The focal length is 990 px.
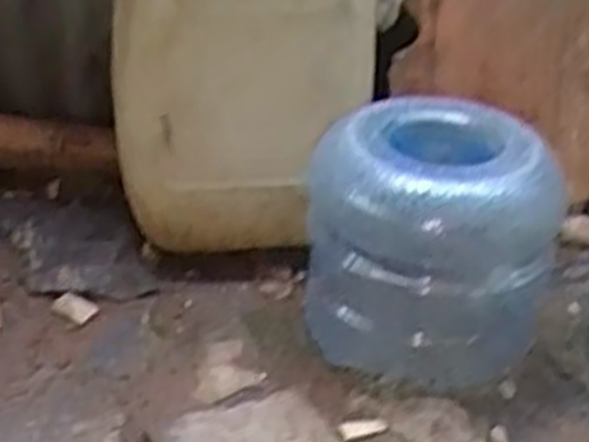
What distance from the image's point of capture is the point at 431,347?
1022 millimetres

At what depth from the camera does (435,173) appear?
0.949m

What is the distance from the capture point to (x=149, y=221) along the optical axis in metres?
1.145

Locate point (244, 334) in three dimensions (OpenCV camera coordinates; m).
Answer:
(-0.057, 0.127, 1.107)

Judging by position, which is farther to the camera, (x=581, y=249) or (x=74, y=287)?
(x=581, y=249)

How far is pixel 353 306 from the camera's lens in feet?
3.462

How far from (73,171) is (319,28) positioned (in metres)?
0.377

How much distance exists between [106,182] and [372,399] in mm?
448

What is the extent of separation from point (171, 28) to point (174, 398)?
391mm

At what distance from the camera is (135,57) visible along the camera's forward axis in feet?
3.590

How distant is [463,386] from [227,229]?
12.82 inches

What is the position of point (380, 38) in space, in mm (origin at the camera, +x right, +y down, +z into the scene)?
(99, -210, 1141)

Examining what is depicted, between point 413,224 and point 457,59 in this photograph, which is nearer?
point 413,224

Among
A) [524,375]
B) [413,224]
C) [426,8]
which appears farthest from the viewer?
[426,8]

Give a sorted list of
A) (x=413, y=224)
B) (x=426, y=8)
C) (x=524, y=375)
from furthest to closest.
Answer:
(x=426, y=8) > (x=524, y=375) > (x=413, y=224)

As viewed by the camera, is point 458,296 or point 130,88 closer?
point 458,296

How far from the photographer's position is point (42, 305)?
110.1cm

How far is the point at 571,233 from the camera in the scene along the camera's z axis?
1299 mm

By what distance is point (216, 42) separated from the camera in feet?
3.429

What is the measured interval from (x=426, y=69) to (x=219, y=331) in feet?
1.402

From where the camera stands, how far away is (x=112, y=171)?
48.81 inches

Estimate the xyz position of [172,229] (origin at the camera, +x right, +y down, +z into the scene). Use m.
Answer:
(-0.142, 0.010, 1.147)

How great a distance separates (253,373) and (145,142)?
278 mm
